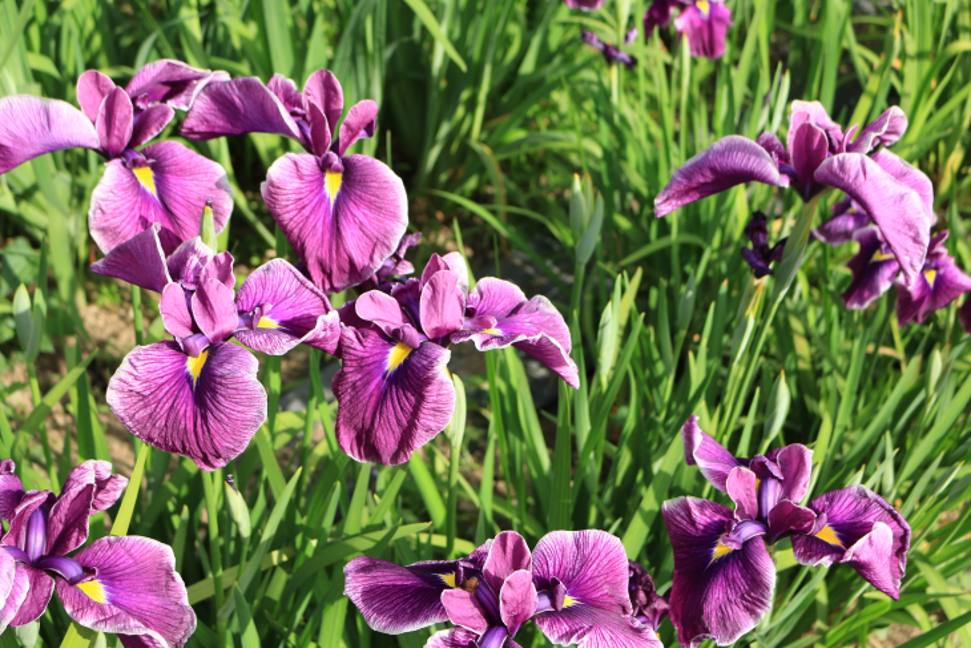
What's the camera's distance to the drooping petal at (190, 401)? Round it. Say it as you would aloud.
Twenty inches.
